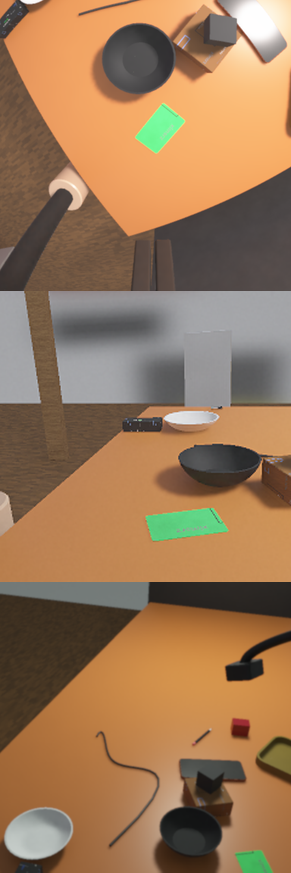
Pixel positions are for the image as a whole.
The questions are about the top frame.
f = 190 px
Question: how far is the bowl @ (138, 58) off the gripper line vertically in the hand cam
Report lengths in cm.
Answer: up 14.7 centimetres

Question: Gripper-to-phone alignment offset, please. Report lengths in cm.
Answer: right 18.5 centimetres and up 23.3 centimetres

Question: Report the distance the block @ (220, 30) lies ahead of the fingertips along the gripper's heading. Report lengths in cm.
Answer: 16.9 centimetres

